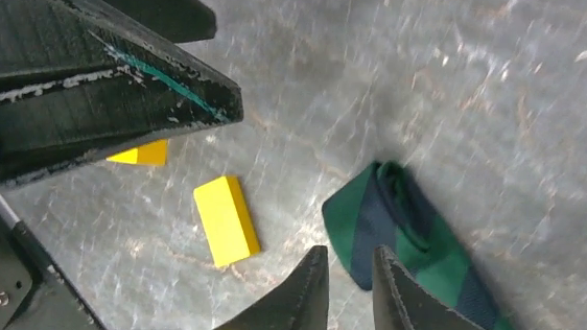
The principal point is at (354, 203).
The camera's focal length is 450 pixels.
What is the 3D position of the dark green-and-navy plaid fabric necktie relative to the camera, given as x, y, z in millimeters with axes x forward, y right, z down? [206, 12, 4]
